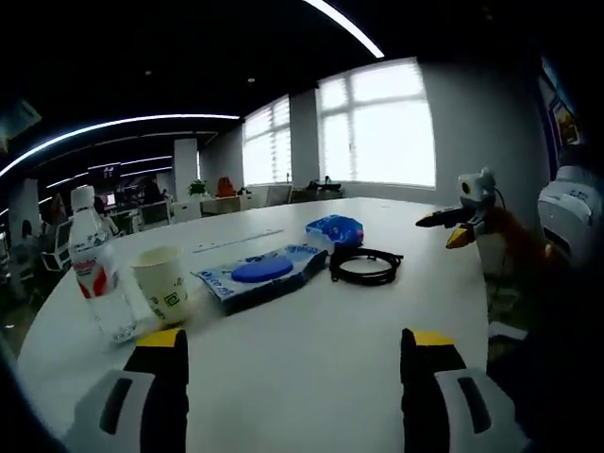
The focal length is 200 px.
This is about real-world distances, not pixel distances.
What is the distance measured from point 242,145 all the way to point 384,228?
4.622m

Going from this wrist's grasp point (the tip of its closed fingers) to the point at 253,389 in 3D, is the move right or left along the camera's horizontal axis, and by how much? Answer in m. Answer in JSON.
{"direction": "left", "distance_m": 0.034}

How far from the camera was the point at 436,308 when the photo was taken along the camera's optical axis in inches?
8.10

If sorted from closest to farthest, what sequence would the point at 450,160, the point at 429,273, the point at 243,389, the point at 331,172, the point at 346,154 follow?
1. the point at 243,389
2. the point at 429,273
3. the point at 450,160
4. the point at 346,154
5. the point at 331,172

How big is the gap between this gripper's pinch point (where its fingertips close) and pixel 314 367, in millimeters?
72

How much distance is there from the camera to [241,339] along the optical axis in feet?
0.609

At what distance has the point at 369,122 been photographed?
7.032 ft

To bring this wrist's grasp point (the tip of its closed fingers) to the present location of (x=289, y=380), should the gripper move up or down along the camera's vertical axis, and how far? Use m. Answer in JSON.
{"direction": "down", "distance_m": 0.070}

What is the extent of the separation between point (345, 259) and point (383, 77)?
271.6 cm

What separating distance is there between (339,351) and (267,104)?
14.740ft

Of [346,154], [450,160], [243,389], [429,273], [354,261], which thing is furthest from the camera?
[346,154]

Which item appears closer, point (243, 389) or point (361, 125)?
point (243, 389)

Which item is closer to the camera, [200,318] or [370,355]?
[370,355]

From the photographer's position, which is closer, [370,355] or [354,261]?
[370,355]

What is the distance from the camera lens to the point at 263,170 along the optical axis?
392.0 cm

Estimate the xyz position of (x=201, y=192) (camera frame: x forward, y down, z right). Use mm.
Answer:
(3512, -872, -1890)

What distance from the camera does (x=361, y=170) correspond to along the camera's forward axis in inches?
95.18

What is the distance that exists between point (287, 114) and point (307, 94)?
1.969 feet

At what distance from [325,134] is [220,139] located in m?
3.791

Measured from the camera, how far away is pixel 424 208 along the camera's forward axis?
1.164 m

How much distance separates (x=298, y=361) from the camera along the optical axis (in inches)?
6.18

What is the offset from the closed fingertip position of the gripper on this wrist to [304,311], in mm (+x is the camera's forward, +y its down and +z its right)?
(111, 42, 11)

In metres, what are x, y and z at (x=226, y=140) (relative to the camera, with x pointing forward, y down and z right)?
(4.881, -2.751, -2.030)

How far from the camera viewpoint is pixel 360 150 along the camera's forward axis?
2363 mm

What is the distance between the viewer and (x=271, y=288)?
0.901ft

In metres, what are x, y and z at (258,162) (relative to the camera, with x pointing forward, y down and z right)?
(4.034, -1.615, -0.859)

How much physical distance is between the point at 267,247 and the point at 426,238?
1.500 feet
